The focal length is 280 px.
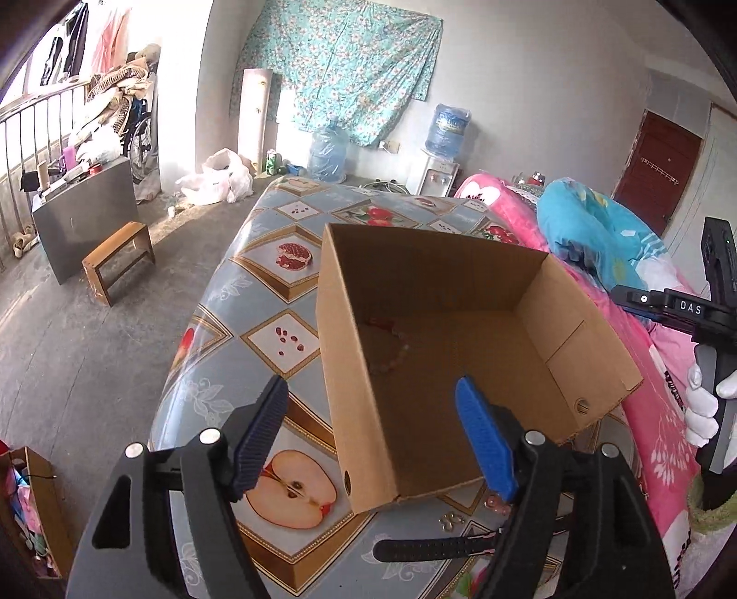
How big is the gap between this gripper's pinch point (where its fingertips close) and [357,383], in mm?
17

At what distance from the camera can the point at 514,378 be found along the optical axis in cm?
29.2

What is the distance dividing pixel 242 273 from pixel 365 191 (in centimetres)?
38.4

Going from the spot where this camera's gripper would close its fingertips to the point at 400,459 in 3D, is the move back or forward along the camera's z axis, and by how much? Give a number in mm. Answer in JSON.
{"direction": "forward", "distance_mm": 78}

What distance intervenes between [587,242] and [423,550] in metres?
0.589

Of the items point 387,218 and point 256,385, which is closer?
point 256,385

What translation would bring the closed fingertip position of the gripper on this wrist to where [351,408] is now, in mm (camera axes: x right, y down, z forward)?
(-10, 24, 31)

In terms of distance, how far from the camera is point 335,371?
8.15 inches

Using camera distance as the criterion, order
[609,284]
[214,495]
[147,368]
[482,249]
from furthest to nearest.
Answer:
1. [147,368]
2. [609,284]
3. [482,249]
4. [214,495]

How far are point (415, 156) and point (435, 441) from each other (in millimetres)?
2084

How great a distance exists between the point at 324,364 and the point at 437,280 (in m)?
0.150

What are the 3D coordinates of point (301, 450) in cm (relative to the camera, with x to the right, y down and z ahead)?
(-5.3, 11.1, 20.1)

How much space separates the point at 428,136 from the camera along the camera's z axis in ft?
5.573

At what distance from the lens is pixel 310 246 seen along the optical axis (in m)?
0.393

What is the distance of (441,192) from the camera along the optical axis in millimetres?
1885

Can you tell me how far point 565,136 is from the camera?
63.41 inches

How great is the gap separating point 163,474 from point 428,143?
2.111 metres

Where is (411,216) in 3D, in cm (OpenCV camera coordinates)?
(8.5, -18.7, 54.0)

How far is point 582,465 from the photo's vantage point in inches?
2.28

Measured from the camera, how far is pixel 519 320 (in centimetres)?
35.9

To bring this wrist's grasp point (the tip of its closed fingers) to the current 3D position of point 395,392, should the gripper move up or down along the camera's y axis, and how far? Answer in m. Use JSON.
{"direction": "down", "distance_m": 0.041}

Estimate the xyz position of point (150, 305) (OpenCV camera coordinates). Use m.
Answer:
(-0.764, -0.019, 0.778)

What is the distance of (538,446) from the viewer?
6.5 cm

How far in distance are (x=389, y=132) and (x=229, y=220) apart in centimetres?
127.9

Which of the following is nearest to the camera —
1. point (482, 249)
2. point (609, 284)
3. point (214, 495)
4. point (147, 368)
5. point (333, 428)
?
point (214, 495)

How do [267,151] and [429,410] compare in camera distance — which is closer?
[429,410]

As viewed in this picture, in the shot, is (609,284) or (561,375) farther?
(609,284)
